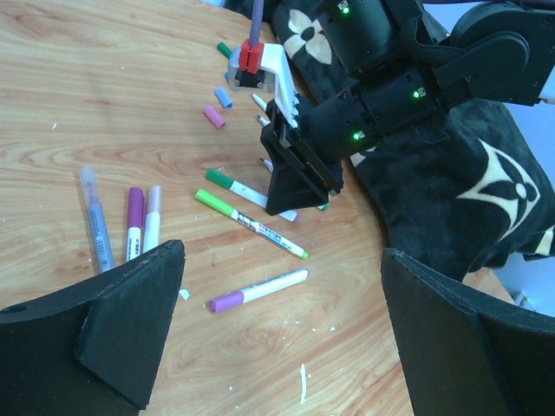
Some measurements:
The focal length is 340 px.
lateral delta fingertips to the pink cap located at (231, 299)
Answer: 1.8in to the left.
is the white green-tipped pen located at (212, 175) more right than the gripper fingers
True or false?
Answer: False.
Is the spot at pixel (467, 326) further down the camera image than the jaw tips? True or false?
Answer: True.
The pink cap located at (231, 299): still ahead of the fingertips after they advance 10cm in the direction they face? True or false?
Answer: False.
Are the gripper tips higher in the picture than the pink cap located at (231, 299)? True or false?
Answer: True.
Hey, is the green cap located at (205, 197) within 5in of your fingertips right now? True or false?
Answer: False.
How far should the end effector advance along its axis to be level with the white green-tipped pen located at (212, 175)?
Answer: 7.3in.
